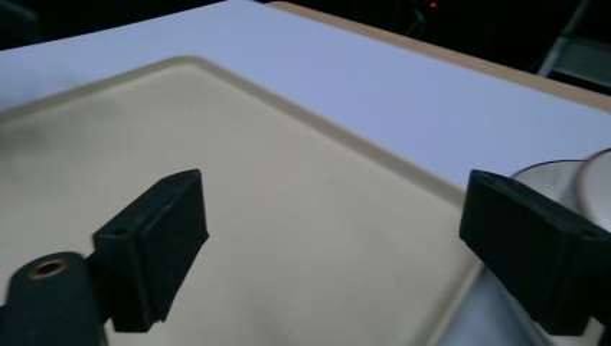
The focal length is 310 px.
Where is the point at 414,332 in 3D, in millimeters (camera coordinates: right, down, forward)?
(54, 79, 155)

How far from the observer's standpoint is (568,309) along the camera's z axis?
0.214 feet

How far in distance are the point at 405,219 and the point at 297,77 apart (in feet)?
0.732

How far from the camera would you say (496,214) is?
0.084m

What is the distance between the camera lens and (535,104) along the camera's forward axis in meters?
0.322

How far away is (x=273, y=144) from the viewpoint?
267 mm

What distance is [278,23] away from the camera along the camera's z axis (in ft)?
1.620

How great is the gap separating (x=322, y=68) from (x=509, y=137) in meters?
0.214

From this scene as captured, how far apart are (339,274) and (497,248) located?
0.109 meters

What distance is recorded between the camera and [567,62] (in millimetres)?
1287

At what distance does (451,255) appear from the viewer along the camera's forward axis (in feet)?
0.613

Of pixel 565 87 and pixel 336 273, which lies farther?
pixel 565 87

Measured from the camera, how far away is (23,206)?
21.6cm

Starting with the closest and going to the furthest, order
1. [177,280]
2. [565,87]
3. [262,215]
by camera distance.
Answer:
[177,280] < [262,215] < [565,87]

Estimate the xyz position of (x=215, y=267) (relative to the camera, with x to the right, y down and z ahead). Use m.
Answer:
(-0.052, 0.056, 0.183)

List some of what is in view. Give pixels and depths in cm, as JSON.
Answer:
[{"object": "plate", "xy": [548, 173], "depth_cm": 20.0}]

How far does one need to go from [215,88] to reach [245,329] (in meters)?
0.255

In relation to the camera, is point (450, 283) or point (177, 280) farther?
point (450, 283)
